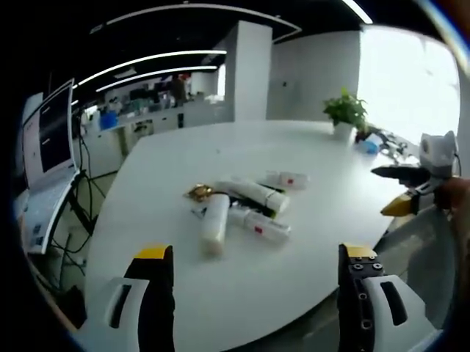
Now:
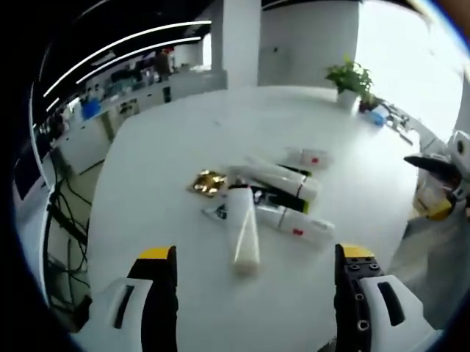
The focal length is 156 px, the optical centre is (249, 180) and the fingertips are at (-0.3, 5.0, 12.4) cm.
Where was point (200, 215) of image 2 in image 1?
[190, 213]
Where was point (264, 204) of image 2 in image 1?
[235, 209]
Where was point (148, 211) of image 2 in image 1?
[151, 208]
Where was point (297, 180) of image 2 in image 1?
[266, 194]
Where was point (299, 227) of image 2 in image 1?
[259, 226]
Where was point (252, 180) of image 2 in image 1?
[231, 191]
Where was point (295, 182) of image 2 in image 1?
[264, 195]
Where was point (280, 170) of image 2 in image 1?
[255, 186]
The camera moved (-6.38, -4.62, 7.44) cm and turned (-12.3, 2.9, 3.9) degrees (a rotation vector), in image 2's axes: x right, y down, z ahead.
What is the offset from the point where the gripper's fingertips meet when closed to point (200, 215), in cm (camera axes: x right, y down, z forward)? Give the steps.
In image 1: (190, 213)
Lens distortion: small
With the camera's turn undone = (190, 213) rotated by (12.3, -2.9, -3.9) degrees = (184, 184)
Shift in y = 184 - 215 = -31 px
Pixels from centre = 184 - 180 = 4 px
Depth = (focal length · move down - pixels from centre · move ahead) / shift = (156 · (-4.62) - 4 · 7.44) / (-31) = (-720.72 - 29.76) / (-31) = -750.48 / (-31) = 24.2 cm
Right of the camera ≈ -8.0 cm
Down from the camera ≈ 5.7 cm
Offset = (right, down, depth) - fingertips = (-8.0, 5.7, 24.2) - (-0.3, 5.0, 12.4) = (-7.7, 0.7, 11.8) cm
Between the fingers? no
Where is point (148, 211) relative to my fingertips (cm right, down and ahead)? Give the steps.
In image 1: (151, 208)
Lens distortion: significant, but it mostly cancels in the depth
With the camera's turn undone = (151, 208) rotated by (12.3, -2.9, -3.9) degrees = (143, 182)
Shift in y = 182 - 211 = -29 px
Pixels from centre = 182 - 180 = 2 px
Depth = (focal length · move down - pixels from centre · move ahead) / shift = (156 · (-4.62) - 2 · 7.44) / (-29) = (-720.72 - 14.88) / (-29) = -735.6 / (-29) = 25.4 cm
Right of the camera ≈ -19.7 cm
Down from the camera ≈ 6.0 cm
Offset = (right, down, depth) - fingertips = (-19.7, 6.0, 25.4) - (-0.3, 5.0, 12.4) = (-19.4, 1.0, 13.0) cm
Between the fingers? no
